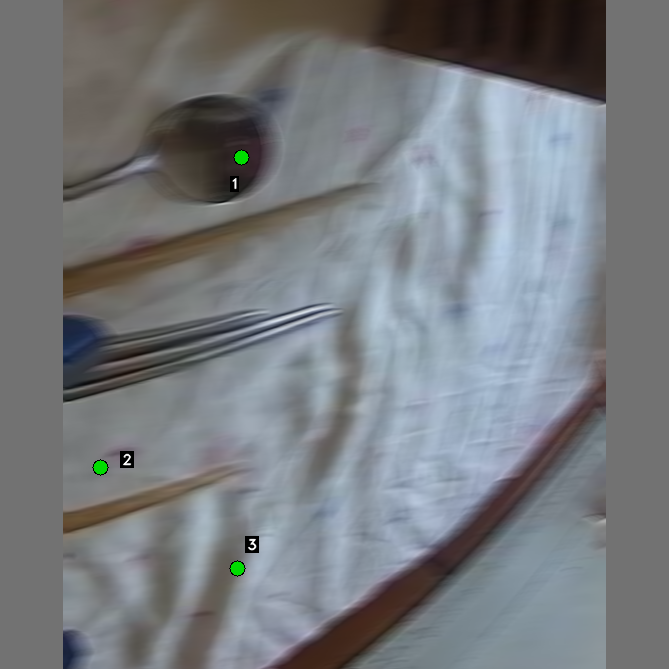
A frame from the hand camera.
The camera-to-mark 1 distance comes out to 17.4 centimetres.
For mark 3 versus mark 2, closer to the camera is mark 2.
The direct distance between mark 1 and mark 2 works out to 12.6 centimetres.
